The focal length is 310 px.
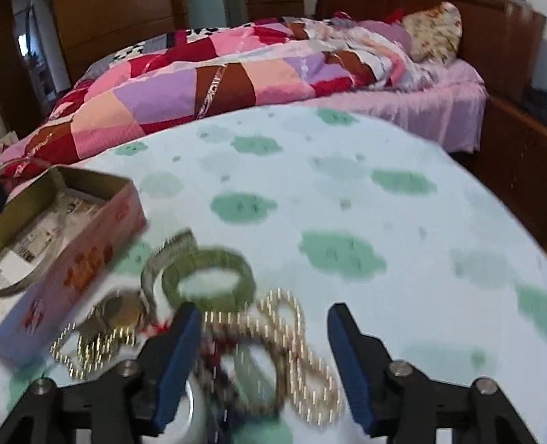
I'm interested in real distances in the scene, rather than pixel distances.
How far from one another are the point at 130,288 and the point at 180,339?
15.9 cm

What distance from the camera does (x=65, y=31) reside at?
2109mm

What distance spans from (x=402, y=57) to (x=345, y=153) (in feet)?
3.07

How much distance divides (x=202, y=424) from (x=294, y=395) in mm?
54

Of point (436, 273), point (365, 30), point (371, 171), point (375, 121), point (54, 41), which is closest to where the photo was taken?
point (436, 273)

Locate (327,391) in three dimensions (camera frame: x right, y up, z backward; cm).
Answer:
(3.2, -9.6, -15.5)

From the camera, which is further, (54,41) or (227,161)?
(54,41)

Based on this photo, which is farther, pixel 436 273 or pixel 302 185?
pixel 302 185

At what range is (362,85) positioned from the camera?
0.99 m

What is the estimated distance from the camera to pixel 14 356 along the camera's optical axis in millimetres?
149

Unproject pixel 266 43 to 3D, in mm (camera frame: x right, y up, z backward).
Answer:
(-19, 723, -1094)

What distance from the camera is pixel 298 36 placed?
1.22 meters

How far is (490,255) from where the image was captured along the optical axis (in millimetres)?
211

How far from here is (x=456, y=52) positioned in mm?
1110

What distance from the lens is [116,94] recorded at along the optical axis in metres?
0.78

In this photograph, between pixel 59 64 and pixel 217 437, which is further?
pixel 59 64

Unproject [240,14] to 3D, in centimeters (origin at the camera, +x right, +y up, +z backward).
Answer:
(-32.1, 223.0, -274.3)

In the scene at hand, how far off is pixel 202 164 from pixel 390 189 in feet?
0.71

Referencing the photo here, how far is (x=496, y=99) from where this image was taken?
3.293 ft

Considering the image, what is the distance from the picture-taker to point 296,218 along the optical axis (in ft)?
0.89

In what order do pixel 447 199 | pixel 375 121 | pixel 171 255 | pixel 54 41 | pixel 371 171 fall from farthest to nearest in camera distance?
pixel 54 41
pixel 375 121
pixel 371 171
pixel 447 199
pixel 171 255

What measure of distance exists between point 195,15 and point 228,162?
381.0cm

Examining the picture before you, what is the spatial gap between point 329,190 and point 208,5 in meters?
3.97
